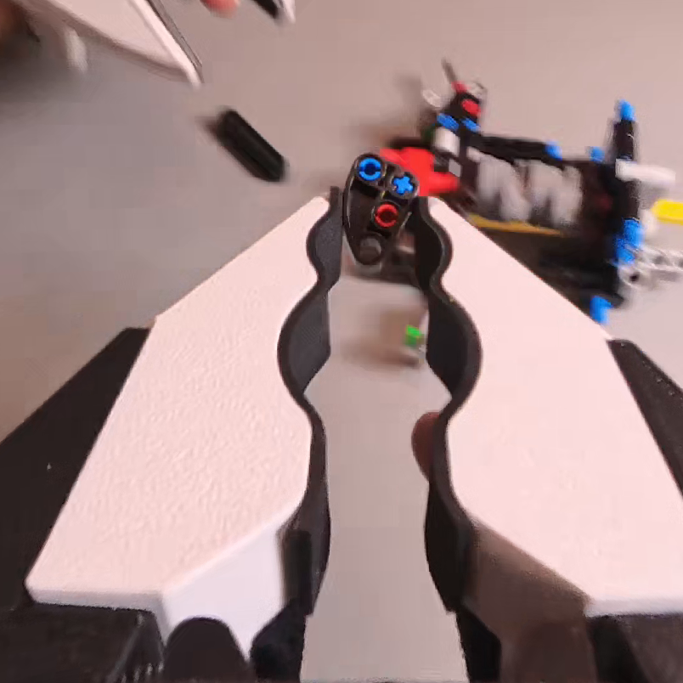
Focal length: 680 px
(1) Tell me if the point at 235,64 is nearer to the camera than 5 in.
Solution: no
(2) the depth at the point at 121,511? No need to be exact.
Solution: roughly 3 in
(3) Distance of the point at 302,363 from the lens? No need to be exact.
Solution: roughly 4 in
(4) For this image, determine the depth of the point at 234,82. No need to be exact.
Solution: roughly 11 in
(5) Which object has the greater depth, the point at 289,279 or the point at 56,375?
Solution: the point at 56,375
